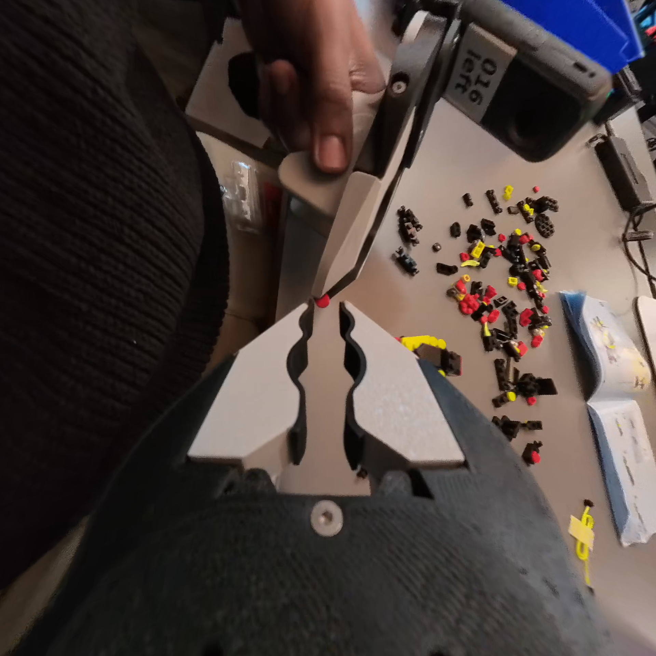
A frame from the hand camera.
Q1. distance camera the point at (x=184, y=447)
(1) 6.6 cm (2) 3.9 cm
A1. 1

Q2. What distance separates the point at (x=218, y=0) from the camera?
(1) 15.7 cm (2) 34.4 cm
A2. 1

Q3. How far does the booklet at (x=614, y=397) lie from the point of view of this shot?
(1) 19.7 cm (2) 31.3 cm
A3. 2

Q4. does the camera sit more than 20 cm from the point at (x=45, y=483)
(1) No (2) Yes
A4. 1

